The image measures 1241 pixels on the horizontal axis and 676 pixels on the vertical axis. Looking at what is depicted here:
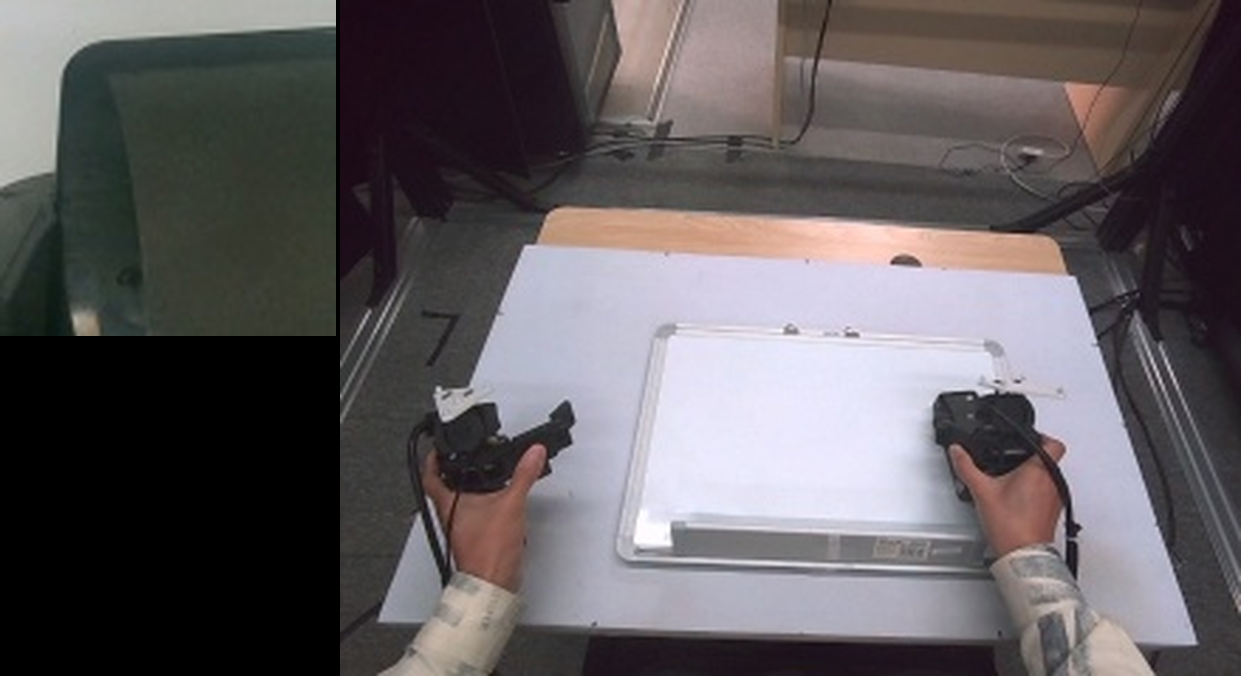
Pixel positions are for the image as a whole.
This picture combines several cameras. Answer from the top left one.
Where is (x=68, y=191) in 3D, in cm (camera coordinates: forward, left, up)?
(8.7, 1.2, -0.3)

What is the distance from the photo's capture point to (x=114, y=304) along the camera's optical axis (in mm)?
79

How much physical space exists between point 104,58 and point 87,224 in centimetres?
2.4

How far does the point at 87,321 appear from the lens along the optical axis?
0.257 feet

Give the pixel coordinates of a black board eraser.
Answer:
(254,251)

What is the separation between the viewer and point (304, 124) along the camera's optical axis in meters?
0.087

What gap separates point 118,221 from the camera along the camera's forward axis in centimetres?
8.4

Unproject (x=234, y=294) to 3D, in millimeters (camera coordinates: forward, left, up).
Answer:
(77, -7, -14)

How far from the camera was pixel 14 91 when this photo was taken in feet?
0.457

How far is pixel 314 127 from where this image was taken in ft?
0.285

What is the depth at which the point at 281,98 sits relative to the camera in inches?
3.52

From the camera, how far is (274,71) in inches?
3.61
